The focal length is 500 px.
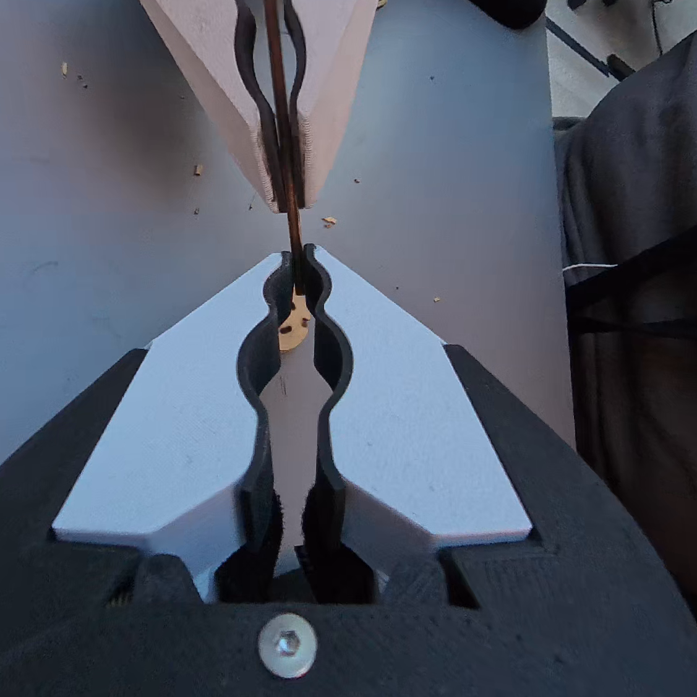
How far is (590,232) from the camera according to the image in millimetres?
313

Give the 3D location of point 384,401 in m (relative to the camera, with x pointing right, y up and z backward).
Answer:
(0.005, -0.008, -0.086)

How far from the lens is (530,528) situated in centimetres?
7.0

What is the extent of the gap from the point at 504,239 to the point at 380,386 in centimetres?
21.7

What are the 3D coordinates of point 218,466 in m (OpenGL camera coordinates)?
(-0.020, -0.017, -0.074)

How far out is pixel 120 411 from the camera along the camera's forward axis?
80 millimetres

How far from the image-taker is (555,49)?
1998 mm

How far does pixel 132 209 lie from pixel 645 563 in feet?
0.514

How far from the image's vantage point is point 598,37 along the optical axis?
7.492 ft

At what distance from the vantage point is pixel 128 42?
6.37 inches

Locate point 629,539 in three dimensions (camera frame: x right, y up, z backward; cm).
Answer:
(3.5, -2.4, -7.0)

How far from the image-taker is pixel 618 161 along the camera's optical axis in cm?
30.1

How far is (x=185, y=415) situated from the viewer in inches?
3.17

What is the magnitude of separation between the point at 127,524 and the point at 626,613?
60 millimetres

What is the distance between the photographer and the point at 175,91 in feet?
0.561
